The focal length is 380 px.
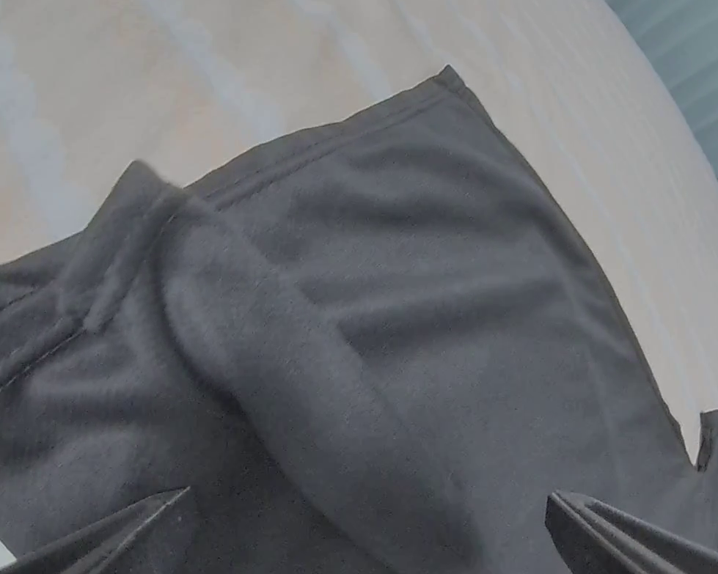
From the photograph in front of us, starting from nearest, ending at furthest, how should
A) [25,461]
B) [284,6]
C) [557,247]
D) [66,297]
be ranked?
[25,461] < [66,297] < [284,6] < [557,247]

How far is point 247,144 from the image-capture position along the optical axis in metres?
0.141

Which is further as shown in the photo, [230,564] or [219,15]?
[219,15]

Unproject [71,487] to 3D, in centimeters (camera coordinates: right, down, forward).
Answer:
(-7.5, 5.1, 7.7)

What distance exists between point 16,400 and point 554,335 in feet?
0.732

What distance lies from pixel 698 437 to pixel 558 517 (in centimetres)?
36.0

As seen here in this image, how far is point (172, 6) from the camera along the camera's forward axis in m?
0.145

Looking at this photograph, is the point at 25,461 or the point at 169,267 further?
the point at 169,267

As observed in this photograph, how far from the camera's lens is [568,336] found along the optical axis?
0.194m

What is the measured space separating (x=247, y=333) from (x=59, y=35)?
0.484 feet

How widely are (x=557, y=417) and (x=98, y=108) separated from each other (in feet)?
0.791

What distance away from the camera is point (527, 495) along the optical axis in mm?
149

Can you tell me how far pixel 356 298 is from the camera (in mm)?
137

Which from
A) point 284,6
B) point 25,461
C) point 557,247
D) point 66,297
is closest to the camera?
point 25,461

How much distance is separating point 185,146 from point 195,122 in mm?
12

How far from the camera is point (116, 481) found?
8.3 cm

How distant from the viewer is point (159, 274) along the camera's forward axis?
0.350ft

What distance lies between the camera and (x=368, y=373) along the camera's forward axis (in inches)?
5.10

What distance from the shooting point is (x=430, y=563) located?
0.117 m

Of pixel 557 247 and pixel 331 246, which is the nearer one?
pixel 331 246

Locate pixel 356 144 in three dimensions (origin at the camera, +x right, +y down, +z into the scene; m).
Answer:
(-0.001, -0.062, 0.162)

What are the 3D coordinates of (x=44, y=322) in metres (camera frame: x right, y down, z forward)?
(-0.088, 0.008, 0.088)

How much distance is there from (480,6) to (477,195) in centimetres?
24.5
